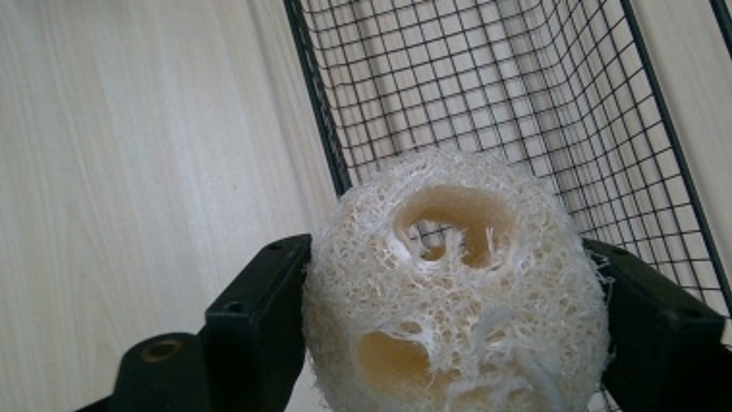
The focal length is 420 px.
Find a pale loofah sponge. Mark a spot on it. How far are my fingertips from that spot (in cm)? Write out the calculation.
Where the fingertips would meet: pixel (432, 256), depth ≈ 11.2 cm
Pale loofah sponge: pixel (454, 329), depth ≈ 7.4 cm
Forward = object depth - fingertip depth = 7.4 - 11.2 = -3.8 cm
Right of the fingertips ≈ 0.1 cm
Down from the fingertips ≈ 1.1 cm
Total distance = sqrt(forward^2 + right^2 + down^2) = sqrt((-3.8)^2 + 0.1^2 + 1.1^2) = 4.0 cm
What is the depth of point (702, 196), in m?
0.254
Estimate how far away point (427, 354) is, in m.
0.075
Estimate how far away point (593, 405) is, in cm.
24.6
